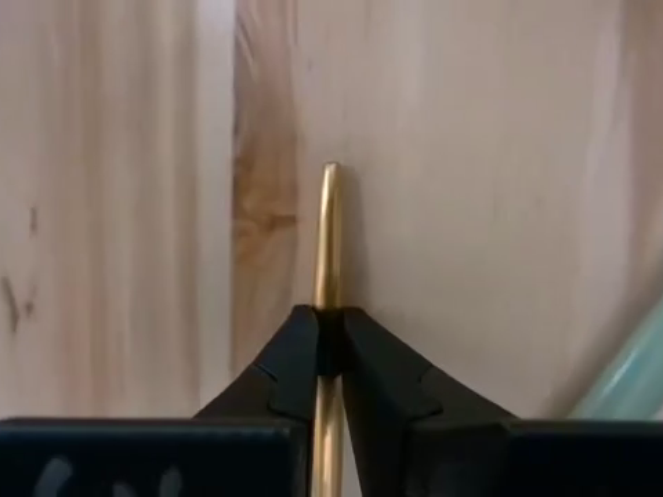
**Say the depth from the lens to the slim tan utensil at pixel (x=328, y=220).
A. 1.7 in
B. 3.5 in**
B

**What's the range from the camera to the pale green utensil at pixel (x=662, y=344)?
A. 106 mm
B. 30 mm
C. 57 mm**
A

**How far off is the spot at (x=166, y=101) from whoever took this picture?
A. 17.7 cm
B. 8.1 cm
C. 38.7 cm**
B

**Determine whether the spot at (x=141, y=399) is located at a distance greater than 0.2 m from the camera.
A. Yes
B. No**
B

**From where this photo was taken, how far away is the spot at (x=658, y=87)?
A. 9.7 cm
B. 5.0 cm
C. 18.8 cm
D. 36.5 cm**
A

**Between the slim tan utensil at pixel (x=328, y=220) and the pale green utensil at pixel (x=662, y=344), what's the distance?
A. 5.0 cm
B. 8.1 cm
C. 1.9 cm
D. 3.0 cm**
B

